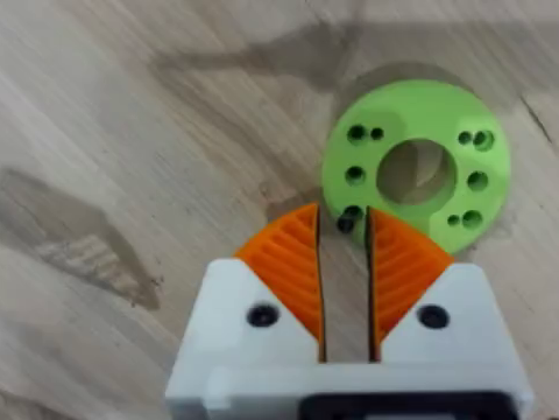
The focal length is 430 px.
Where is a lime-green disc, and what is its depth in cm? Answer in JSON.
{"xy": [411, 110], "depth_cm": 19.0}
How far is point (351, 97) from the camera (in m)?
0.207
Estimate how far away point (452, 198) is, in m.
0.204
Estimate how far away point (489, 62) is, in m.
0.203
